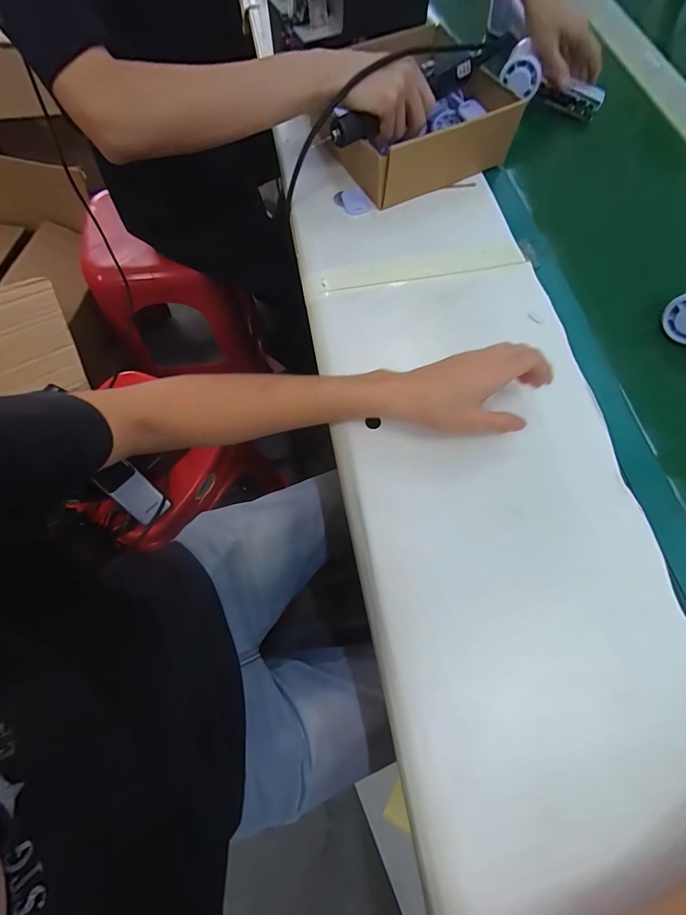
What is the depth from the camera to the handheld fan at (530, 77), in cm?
52.9
